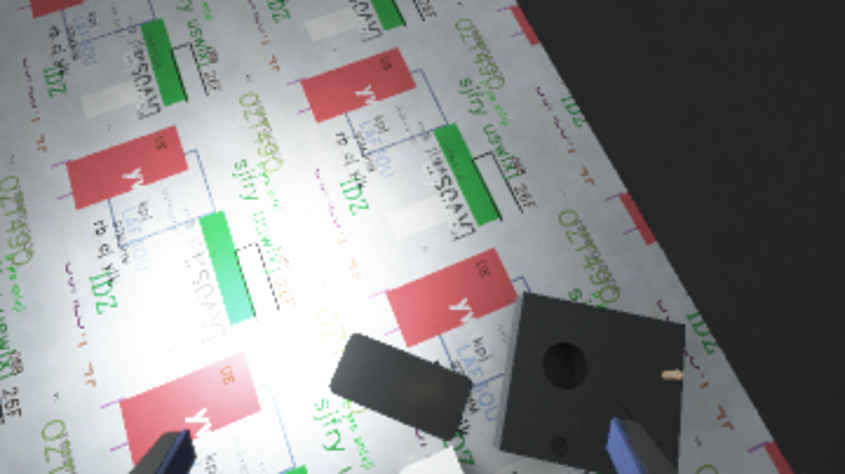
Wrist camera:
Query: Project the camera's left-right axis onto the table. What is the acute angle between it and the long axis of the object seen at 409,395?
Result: 22 degrees
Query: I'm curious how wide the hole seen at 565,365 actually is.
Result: 0.045 m
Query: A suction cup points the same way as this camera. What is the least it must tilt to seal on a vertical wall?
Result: 72 degrees
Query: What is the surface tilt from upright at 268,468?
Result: 90 degrees
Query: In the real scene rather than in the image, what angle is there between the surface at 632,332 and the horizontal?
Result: 0 degrees
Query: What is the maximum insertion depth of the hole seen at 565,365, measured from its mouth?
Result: 0.043 m
